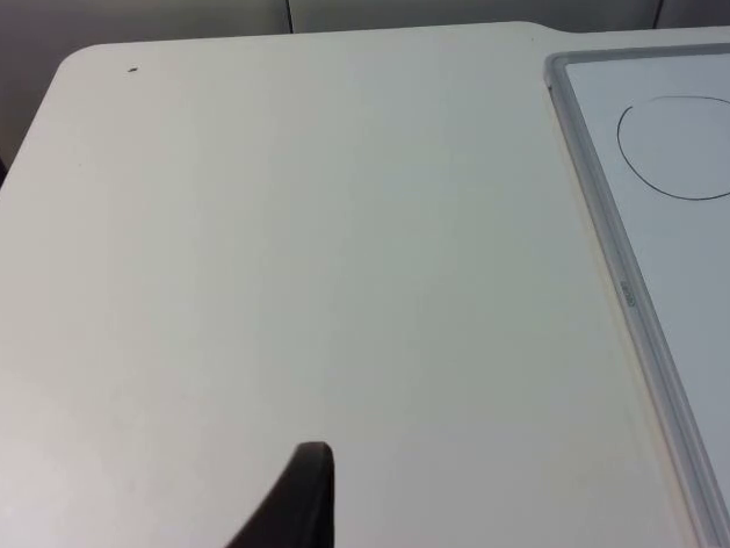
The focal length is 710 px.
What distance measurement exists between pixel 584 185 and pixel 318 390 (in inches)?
10.70

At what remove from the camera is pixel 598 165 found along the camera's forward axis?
57.5cm

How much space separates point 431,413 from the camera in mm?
436

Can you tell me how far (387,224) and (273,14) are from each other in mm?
368

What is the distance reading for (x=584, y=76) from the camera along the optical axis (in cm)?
65.8

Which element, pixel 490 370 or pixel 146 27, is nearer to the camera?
pixel 490 370

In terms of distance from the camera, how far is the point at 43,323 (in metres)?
0.50

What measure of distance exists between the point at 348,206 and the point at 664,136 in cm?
26.7

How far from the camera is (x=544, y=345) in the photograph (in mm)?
465

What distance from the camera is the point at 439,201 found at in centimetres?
56.4

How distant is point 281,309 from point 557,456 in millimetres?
208

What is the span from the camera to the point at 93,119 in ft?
2.18

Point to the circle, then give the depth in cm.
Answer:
(680, 149), 58.0 cm

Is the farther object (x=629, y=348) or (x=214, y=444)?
(x=629, y=348)

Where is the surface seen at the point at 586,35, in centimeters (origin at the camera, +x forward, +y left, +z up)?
(71.2, -21.9, 23.5)

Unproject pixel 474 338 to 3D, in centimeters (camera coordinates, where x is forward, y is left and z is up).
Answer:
(47.2, -7.3, -4.3)

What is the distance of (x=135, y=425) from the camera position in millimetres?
442

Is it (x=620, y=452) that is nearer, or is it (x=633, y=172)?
(x=620, y=452)
